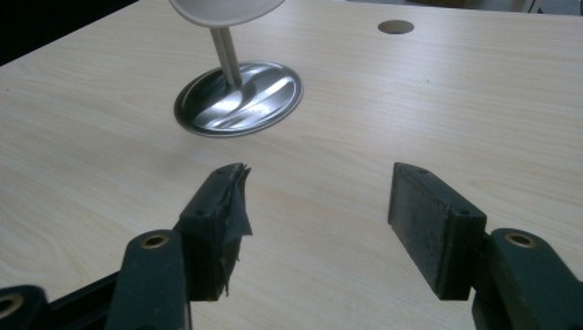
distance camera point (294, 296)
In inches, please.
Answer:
roughly 7.4in
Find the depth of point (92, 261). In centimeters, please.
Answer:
roughly 22.5cm
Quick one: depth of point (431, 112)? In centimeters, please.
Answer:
roughly 28.7cm
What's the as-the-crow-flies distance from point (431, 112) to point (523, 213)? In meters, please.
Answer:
roughly 0.121m
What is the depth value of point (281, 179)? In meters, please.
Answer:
roughly 0.255m
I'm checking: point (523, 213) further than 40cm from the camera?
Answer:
no
